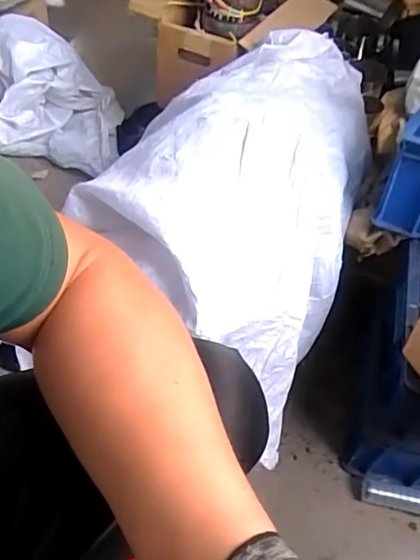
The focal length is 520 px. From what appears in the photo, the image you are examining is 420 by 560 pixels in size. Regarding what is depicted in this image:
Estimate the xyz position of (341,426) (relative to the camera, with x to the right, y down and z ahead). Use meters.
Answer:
(0.217, 0.249, 0.898)

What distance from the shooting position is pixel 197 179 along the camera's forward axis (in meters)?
0.69

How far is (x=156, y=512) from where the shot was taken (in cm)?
25.4

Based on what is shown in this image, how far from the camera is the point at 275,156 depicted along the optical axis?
2.373ft

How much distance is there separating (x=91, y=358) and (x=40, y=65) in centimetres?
122.7

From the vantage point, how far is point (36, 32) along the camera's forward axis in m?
1.33

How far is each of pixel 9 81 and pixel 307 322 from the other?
3.346ft

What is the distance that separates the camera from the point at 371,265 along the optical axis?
3.375ft

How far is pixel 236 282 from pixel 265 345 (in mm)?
104

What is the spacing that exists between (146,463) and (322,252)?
21.35 inches

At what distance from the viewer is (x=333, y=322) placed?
102.7cm

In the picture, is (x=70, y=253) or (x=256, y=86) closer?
(x=70, y=253)

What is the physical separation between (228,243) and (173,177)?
0.11 metres

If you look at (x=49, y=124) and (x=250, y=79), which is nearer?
(x=250, y=79)

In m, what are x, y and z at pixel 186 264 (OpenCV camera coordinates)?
(-0.031, -0.018, 0.657)

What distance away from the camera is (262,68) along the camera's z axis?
0.94m

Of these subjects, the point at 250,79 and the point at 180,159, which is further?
the point at 250,79

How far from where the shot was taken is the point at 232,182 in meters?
0.71

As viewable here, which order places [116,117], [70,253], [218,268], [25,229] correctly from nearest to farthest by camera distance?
[25,229], [70,253], [218,268], [116,117]

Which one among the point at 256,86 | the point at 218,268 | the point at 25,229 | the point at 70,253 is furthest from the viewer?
the point at 256,86

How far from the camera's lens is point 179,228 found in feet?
2.18

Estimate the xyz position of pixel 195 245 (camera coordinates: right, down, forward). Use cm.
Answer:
(-2.0, -4.3, 66.6)

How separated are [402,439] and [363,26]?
4.114ft
